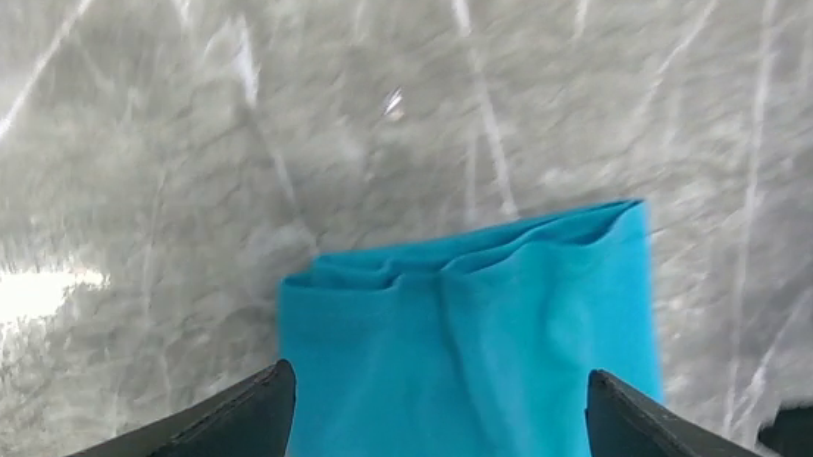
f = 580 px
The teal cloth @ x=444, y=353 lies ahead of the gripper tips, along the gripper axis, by 6.3 cm.
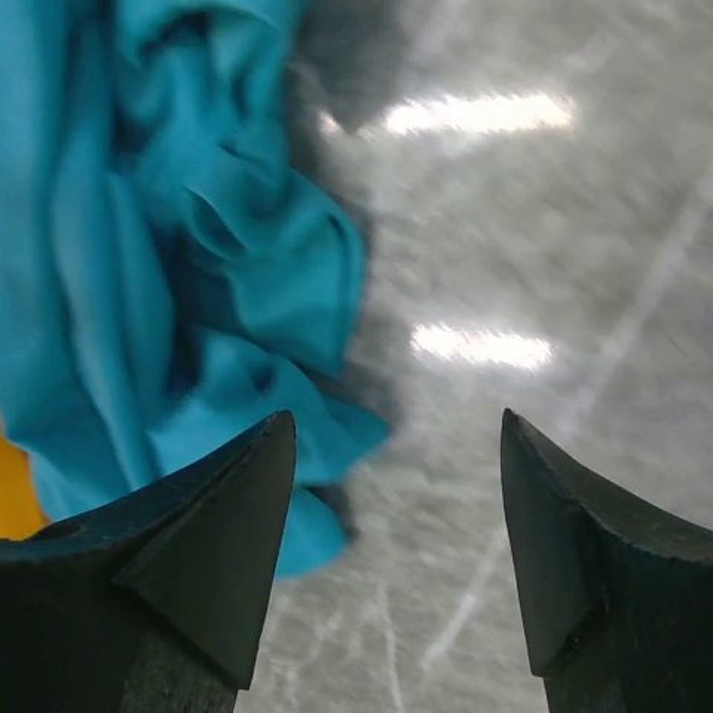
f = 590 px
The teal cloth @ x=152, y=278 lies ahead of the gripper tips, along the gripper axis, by 8.6 cm.
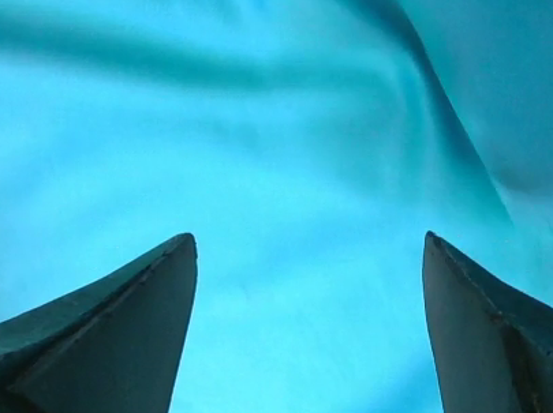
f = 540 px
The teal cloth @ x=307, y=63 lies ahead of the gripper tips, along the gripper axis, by 6.7 cm.
